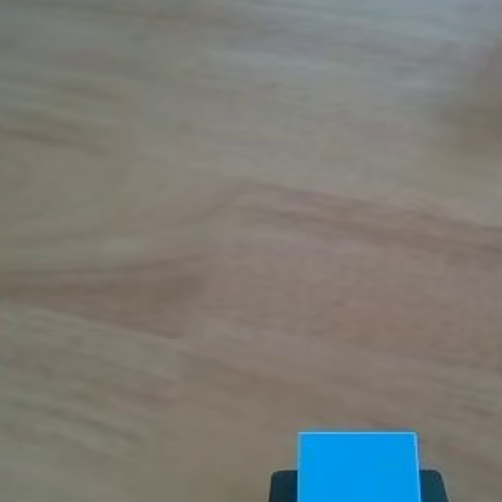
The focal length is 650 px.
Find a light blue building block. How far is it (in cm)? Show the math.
Pixel: (359, 477)
Endpoints: (298, 501), (421, 501)
Size in the image = 421 - 298 = 123 px
Physical size ~ 2.8 cm
Depth = focal length * physical size / size in the image = 650 * 2.8 / 123 = 14.8 cm
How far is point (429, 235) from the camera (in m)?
0.25
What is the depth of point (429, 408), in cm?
21.6
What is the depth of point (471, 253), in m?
0.25
